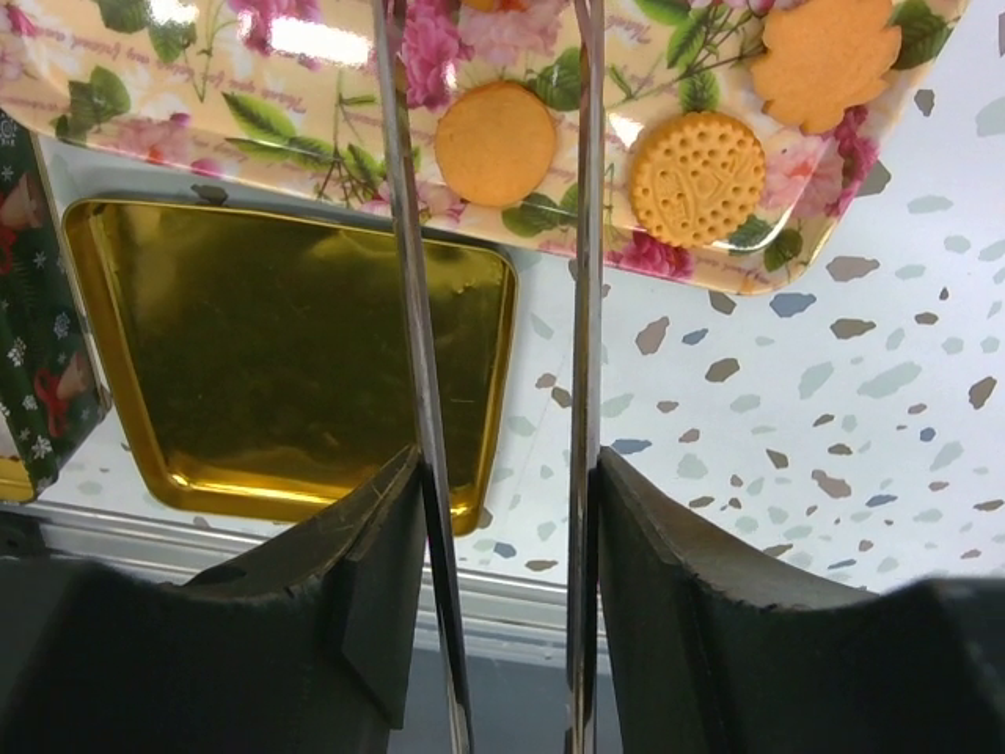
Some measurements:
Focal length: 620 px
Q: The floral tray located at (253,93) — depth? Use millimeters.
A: It's 210 millimeters away.
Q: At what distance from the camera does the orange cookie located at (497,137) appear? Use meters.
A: Somewhere near 0.212 meters.
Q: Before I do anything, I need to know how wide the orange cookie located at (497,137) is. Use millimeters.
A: Maybe 43 millimeters.
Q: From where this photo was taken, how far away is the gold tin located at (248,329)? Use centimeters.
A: Close to 27.2 centimeters.
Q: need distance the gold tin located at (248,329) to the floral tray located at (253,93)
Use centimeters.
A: 10.2 centimeters
